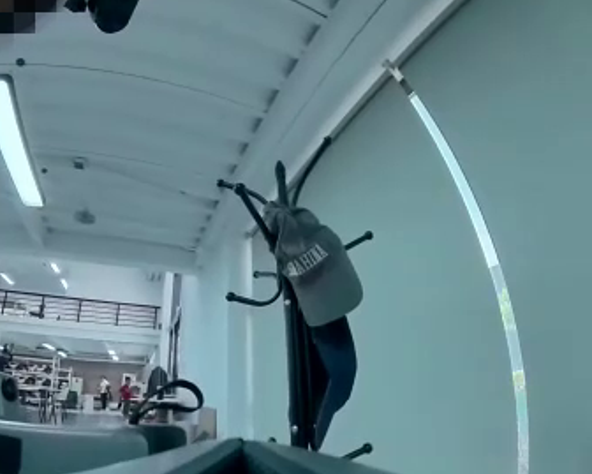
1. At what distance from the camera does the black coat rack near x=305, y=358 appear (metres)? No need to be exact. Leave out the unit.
0.47
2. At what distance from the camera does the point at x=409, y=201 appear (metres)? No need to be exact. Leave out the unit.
1.12
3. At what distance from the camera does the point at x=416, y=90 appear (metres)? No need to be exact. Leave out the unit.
1.21
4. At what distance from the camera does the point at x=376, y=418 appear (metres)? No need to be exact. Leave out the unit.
0.91
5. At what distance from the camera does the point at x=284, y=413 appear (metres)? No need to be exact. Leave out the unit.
1.41
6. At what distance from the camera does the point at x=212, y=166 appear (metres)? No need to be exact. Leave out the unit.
2.22
